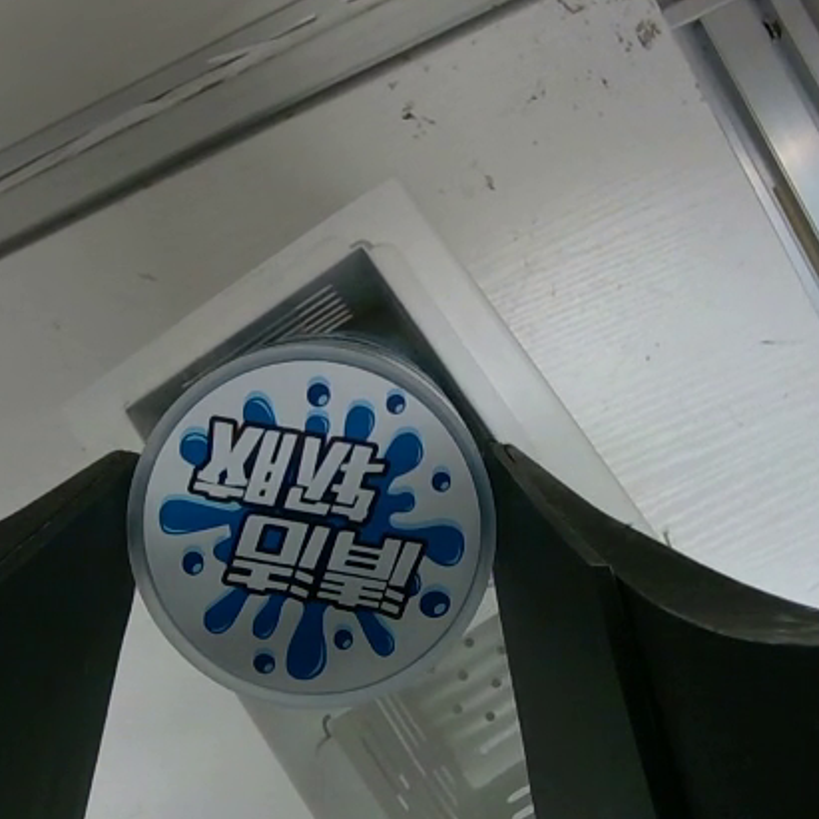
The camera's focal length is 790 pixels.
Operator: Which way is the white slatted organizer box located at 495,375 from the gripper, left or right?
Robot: To grasp the white slatted organizer box located at 495,375, the jaws have to slide right.
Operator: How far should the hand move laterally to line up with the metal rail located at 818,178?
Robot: The TCP must translate sideways to align with the metal rail located at 818,178, by 201 mm right.
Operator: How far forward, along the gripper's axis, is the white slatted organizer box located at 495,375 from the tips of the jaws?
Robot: Looking down the gripper's axis, the fingertips are behind the white slatted organizer box located at 495,375 by 36 mm.
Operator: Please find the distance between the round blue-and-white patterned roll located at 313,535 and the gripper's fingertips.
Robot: Right now, the round blue-and-white patterned roll located at 313,535 is 21 mm from the gripper tips.
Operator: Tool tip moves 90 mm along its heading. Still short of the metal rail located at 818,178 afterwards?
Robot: Yes
